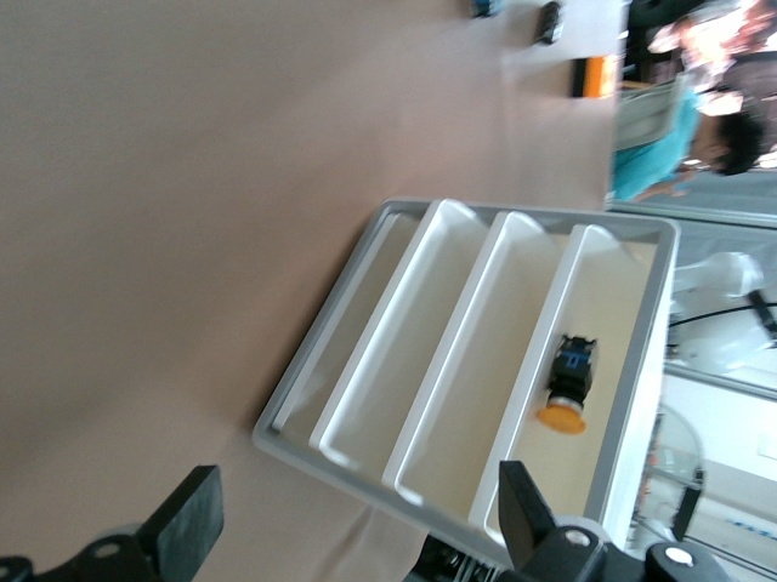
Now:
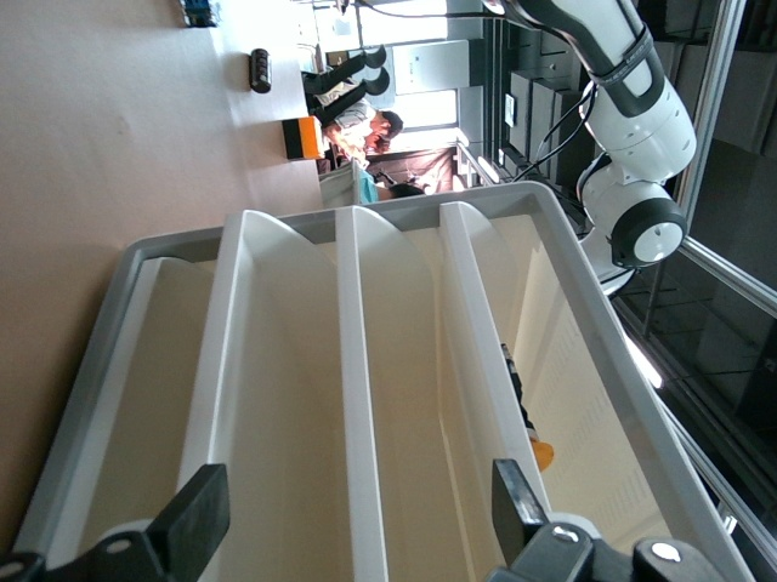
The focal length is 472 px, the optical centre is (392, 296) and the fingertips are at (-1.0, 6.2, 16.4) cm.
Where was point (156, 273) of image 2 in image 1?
[391, 225]
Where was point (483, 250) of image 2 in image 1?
[608, 264]
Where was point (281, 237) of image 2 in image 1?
[465, 219]
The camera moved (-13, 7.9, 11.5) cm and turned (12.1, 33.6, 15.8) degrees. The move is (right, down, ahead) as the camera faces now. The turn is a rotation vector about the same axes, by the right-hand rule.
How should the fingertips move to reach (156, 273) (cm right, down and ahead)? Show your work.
Same point in image 1: (391, 225)
Lens distortion: small
Without the rotation = (391, 225) rotated by (-12.1, -33.6, -15.8) degrees = (72, 371)
Disparity in y = 371 - 273 = 98 px
Pixels from centre = 371 - 296 = 75 px
Depth = (focal length * move down - pixels from centre * move ahead) / disparity = (472 * 7.9 - 75 * 11.5) / 98 = (3728.8 - 862.5) / 98 = 2866.3 / 98 = 29.2 cm
Right of the camera: about -14.7 cm
Down from the camera: about -1.4 cm
From the fingertips = (right, down, depth) - fingertips = (-14.7, -1.4, 29.2) - (-1.0, 6.2, 16.4) = (-13.7, -7.6, 12.8) cm
If I closed now, would that point be between the fingertips? no
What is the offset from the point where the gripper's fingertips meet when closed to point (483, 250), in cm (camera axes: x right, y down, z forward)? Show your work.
Same point in image 1: (608, 264)
Lens distortion: small
Without the rotation = (608, 264) rotated by (-12.1, -33.6, -15.8) degrees = (318, 348)
Disparity in x = 318 - 483 = -165 px
Pixels from centre = 318 - 392 = -74 px
Depth = (focal length * move right - pixels from centre * move ahead) / disparity = (472 * (-13) - (-74) * 11.5) / (-165) = (-6136 - (-851)) / (-165) = -5285 / (-165) = 32.0 cm
Right of the camera = (x - centre x) * depth / focal length = (483 - 392) * 32.0 / 472 = 6.2 cm
Down from the camera = (y - centre y) * depth / focal length = (250 - 296) * 32.0 / 472 = -3.1 cm
From the fingertips = (right, down, depth) - fingertips = (6.2, -3.1, 32.0) - (-1.0, 6.2, 16.4) = (7.2, -9.3, 15.6) cm
If I closed now, would that point be between the fingertips? no
